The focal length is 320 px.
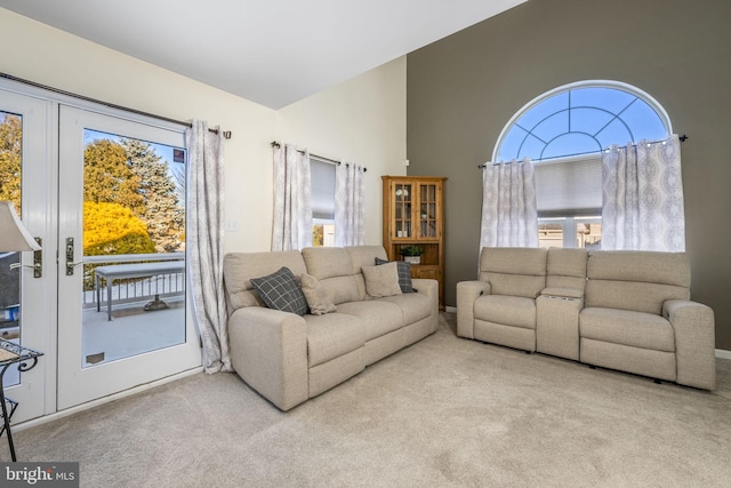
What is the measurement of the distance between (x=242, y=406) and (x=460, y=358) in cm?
197

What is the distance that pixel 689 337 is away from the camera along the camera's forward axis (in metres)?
2.43

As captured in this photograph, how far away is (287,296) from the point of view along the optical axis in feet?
8.76

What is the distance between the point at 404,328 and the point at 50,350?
8.83ft

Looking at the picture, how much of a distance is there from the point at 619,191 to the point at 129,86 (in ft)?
15.7

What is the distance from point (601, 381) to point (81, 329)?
391 cm

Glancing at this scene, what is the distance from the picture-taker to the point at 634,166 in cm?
351

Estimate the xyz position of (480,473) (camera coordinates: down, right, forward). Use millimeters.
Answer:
(1121, 560, 1563)

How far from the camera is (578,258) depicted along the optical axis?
348 cm

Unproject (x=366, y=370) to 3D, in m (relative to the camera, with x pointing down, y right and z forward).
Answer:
(1.10, 0.00, 2.78)

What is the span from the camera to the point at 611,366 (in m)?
2.73

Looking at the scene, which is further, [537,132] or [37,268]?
[537,132]

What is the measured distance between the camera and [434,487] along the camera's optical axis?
4.84 ft

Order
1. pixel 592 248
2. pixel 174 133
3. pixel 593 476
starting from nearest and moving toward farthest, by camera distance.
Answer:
pixel 593 476
pixel 174 133
pixel 592 248

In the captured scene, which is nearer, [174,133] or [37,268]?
[37,268]

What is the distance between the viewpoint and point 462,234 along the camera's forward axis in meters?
4.88

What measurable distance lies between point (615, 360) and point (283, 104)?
386 cm

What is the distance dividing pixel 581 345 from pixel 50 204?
4.22 m

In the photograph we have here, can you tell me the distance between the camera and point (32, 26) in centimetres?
198

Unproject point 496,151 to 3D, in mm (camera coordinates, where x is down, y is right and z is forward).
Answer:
(-1316, 1860, 4555)

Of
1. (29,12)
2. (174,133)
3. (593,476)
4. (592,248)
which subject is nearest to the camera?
(593,476)

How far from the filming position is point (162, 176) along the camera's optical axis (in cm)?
264

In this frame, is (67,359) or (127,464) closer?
(127,464)
